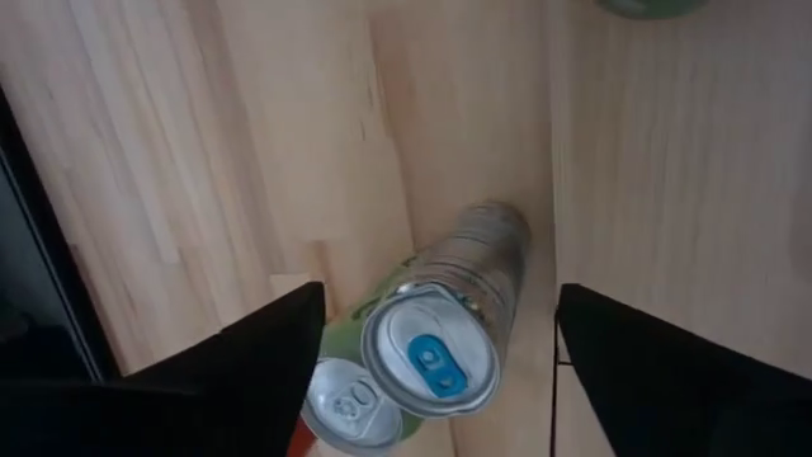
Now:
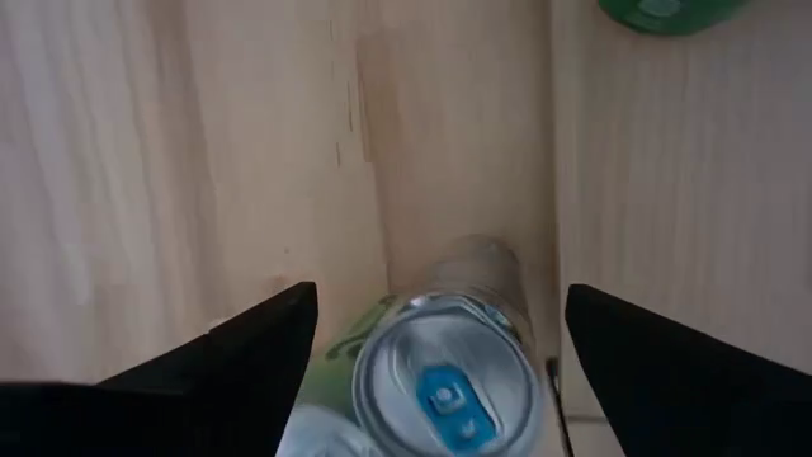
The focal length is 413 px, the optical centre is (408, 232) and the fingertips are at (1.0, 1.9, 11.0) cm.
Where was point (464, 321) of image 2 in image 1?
[441, 303]
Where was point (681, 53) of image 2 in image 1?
[673, 34]
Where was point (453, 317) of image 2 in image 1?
[433, 299]
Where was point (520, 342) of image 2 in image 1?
[484, 321]
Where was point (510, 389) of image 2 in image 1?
[478, 353]
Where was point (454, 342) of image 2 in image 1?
[434, 318]
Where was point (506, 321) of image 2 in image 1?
[474, 305]
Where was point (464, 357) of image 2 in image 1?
[442, 329]
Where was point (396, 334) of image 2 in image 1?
[390, 311]
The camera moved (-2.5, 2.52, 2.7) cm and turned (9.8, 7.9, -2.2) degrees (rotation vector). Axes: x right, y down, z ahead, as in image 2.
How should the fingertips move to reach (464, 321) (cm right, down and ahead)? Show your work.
In image 1: (441, 303)
Lens distortion: small
With the camera's turn undone = (441, 303) rotated by (-9.8, -7.9, 2.2) degrees = (380, 379)
Disparity in x = 380 - 464 = -84 px
Pixels from centre = 380 - 408 = -28 px
Depth = (focal length * move right - pixels from centre * move ahead) / disparity = (413 * (-2.5) - (-28) * 2.7) / (-84) = (-1032.5 - (-75.6)) / (-84) = -956.9 / (-84) = 11.4 cm
Right of the camera = (x - centre x) * depth / focal length = (464 - 408) * 11.4 / 413 = 1.5 cm
Down from the camera = (y - centre y) * depth / focal length = (321 - 232) * 11.4 / 413 = 2.5 cm
From the fingertips = (right, down, depth) - fingertips = (1.5, 2.5, 11.4) - (1.0, 1.9, 11.0) = (0.5, 0.6, 0.4) cm
If I closed now, would that point be between the fingertips? yes
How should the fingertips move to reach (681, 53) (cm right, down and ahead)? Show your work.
In image 1: (673, 34)
Lens distortion: small
With the camera's turn undone = (673, 34) rotated by (-9.8, -7.9, 2.2) degrees = (591, 133)
Disparity in x = 591 - 681 = -90 px
Pixels from centre = 591 - 408 = 183 px
Depth = (focal length * move right - pixels from centre * move ahead) / disparity = (413 * (-2.5) - 183 * 2.7) / (-90) = (-1032.5 - 494.1) / (-90) = -1526.6 / (-90) = 17.0 cm
Right of the camera ~ 11.5 cm
Down from the camera ~ -7.4 cm
From the fingertips = (right, down, depth) - fingertips = (11.5, -7.4, 17.0) - (1.0, 1.9, 11.0) = (10.5, -9.3, 6.0) cm
If I closed now, would that point be between the fingertips? no
